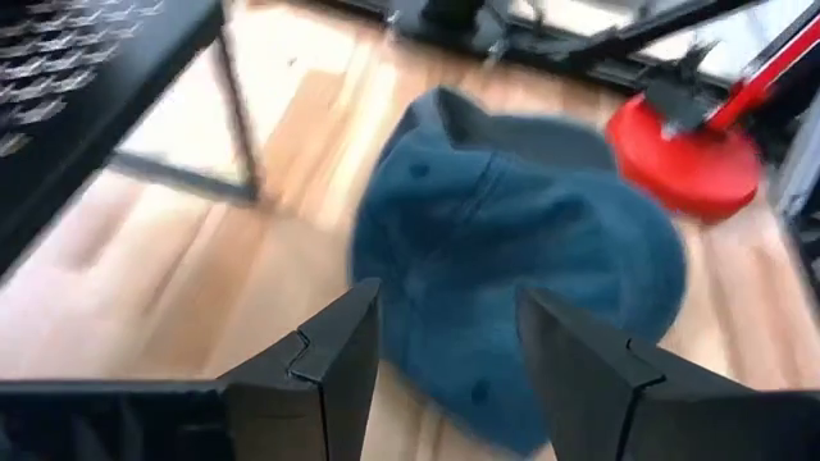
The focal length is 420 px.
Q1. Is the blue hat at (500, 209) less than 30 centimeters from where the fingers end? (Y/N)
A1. Y.

